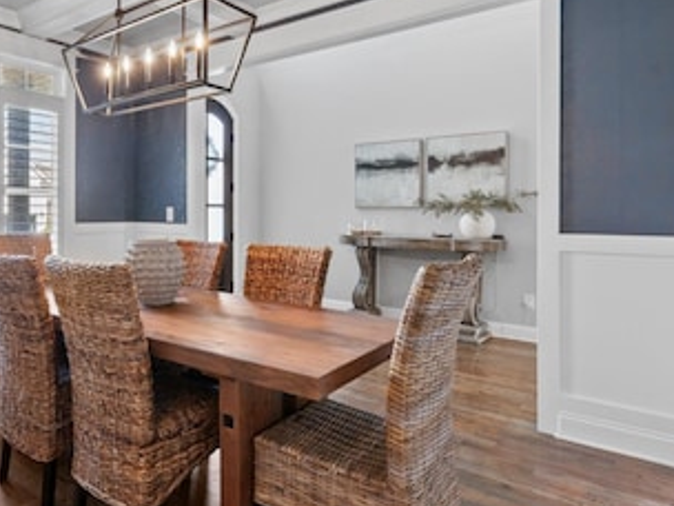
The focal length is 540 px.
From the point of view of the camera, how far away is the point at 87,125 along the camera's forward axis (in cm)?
433

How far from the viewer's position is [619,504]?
8.38 feet

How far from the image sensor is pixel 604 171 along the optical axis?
307cm

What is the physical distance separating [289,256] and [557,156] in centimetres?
150

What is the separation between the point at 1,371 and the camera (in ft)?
6.69

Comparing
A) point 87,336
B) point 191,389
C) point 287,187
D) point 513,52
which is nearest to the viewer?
point 87,336

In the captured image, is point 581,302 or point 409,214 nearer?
point 581,302

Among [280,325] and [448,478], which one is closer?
[448,478]

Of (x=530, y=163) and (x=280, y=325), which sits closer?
(x=280, y=325)

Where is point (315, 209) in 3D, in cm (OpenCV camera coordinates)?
(-33, -53, 657)

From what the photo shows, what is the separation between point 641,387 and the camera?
10.0ft

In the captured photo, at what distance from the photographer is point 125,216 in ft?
15.7

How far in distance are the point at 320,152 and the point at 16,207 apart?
361 centimetres

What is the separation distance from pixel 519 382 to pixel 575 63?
6.90ft

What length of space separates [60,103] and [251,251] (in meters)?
2.50

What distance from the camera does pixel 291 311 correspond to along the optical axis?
2406mm

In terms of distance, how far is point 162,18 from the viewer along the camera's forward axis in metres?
4.08

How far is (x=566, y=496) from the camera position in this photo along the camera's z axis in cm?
257

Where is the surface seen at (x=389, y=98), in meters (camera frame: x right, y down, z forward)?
(0.47, -1.69, 6.12)

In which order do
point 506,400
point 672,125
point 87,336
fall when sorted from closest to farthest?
point 87,336, point 672,125, point 506,400

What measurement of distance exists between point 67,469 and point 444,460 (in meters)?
1.74

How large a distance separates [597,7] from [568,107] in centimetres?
49

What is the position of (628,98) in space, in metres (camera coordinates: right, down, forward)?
(1.34, -0.76, 3.00)
